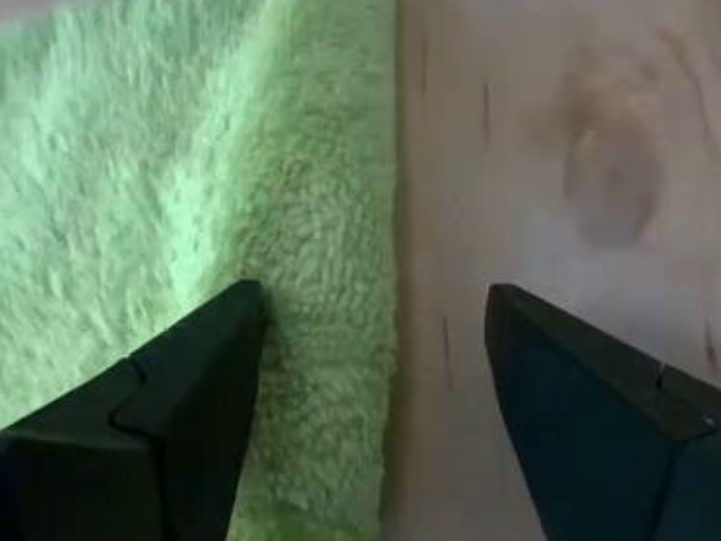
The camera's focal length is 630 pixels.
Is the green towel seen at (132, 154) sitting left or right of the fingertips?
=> left
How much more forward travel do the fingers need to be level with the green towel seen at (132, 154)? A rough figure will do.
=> 2 inches
